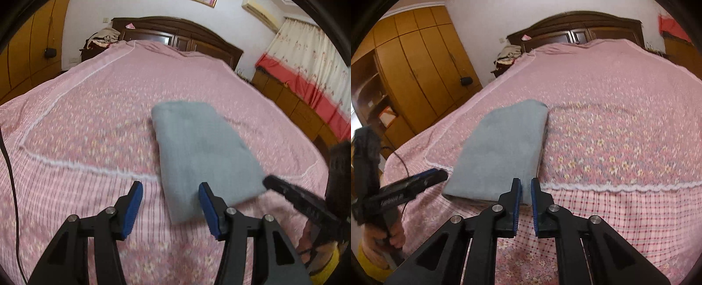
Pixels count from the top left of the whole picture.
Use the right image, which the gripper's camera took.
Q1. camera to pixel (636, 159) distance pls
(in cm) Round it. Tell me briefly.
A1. About 12 cm from the camera.

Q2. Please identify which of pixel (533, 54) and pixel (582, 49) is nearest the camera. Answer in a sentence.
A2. Pixel (582, 49) is closest.

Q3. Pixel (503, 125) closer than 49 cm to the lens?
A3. yes

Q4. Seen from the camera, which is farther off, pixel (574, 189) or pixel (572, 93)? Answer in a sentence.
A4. Pixel (572, 93), it's more distant.

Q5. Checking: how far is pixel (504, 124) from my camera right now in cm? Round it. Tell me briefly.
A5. 23 cm.

